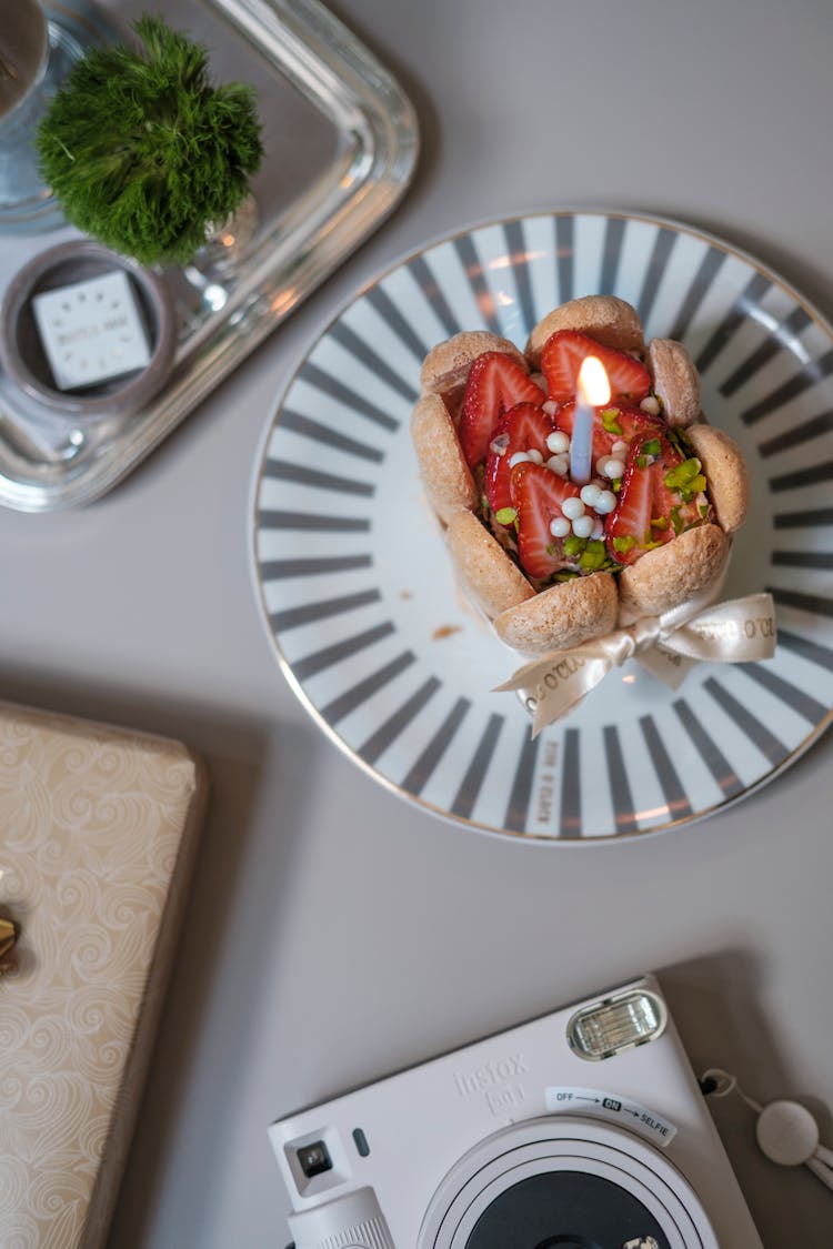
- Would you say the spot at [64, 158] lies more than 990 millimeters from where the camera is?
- no
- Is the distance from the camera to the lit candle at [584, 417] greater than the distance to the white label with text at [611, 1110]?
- no
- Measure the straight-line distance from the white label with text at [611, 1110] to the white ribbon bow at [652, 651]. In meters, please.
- It's about 0.152 meters.
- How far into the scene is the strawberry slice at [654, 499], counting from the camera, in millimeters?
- About 458 millimeters from the camera.
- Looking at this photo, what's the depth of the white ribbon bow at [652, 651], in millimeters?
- 498 millimeters from the camera.
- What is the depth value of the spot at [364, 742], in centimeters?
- Estimated at 53.0 centimeters.
